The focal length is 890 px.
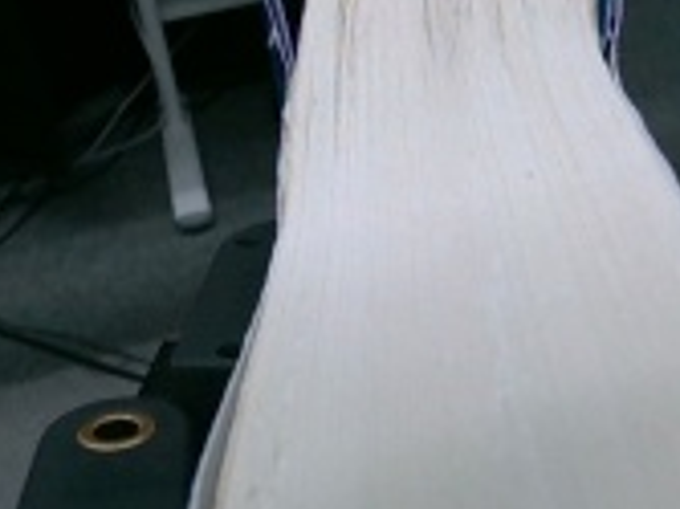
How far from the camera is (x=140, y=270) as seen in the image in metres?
1.574

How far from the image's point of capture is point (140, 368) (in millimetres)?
1375

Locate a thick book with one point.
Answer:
[498, 356]

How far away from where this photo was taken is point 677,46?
2069 millimetres

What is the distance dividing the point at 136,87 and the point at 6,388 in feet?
2.753

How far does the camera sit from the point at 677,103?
1874 mm

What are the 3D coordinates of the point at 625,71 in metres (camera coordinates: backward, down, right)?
(-2.005, -0.414, 0.648)

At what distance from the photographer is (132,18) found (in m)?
1.913

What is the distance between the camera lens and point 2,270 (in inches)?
63.72

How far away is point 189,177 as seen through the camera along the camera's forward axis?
1713 mm

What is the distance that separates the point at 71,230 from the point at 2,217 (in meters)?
0.163

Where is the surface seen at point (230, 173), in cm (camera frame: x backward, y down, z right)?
(-178.9, -16.0, -21.6)

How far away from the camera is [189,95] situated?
202.6 cm

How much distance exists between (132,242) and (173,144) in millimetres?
248
